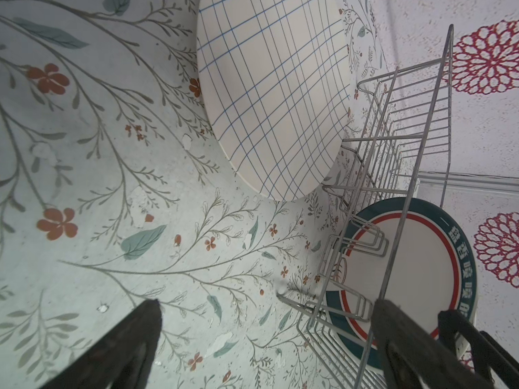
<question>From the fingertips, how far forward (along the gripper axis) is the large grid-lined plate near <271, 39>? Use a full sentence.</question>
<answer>For the fingertips to be even with the large grid-lined plate near <271, 39>, the arm must advance 20.9 cm.</answer>
